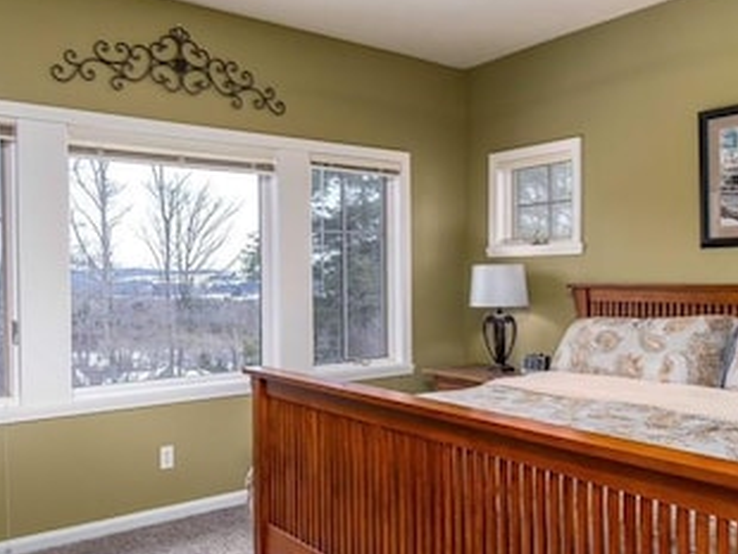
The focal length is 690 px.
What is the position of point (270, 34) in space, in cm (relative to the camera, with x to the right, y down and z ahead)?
(-58, -140, 397)

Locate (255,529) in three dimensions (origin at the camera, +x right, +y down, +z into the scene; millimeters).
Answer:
(-465, 1023, 2747)

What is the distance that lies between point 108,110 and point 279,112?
1.01 m

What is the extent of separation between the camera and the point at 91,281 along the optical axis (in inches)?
134

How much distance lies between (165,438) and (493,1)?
290 cm

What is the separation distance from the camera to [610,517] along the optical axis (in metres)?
1.60

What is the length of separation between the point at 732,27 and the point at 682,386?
1844 mm

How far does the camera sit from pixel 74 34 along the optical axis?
327cm

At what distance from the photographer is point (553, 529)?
67.7 inches

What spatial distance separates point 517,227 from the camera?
184 inches

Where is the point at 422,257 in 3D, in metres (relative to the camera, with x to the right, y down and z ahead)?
(0.35, -0.13, 4.71)

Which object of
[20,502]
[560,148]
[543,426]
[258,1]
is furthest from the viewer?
[560,148]

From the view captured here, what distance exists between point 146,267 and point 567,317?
251cm

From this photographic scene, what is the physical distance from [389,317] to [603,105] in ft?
6.04

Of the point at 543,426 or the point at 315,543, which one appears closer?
the point at 543,426

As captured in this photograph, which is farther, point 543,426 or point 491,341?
point 491,341

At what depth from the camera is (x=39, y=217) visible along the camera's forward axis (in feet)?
10.3

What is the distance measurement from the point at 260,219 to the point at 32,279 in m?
1.35

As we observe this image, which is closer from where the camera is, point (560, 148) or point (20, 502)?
point (20, 502)

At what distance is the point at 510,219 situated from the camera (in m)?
4.72

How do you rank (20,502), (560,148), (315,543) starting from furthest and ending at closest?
1. (560,148)
2. (20,502)
3. (315,543)

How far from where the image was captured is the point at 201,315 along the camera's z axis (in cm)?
380

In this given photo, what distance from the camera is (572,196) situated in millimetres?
4299
